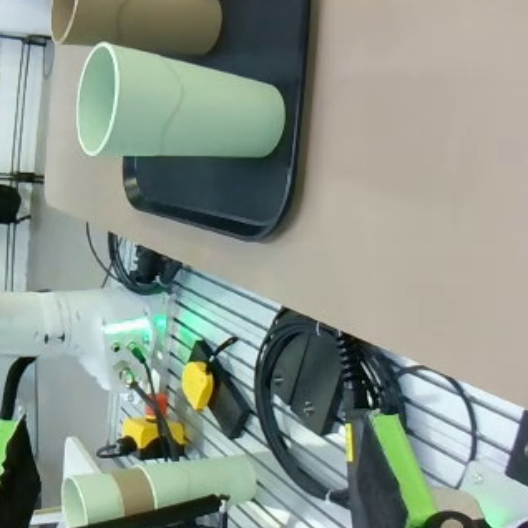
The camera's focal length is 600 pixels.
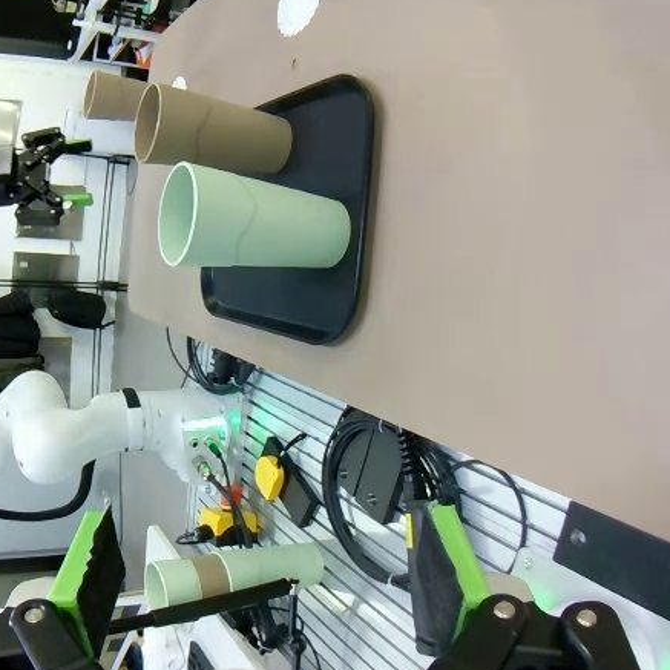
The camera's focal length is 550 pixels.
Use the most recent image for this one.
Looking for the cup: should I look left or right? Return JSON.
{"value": "left"}

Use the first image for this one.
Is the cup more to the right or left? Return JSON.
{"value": "left"}

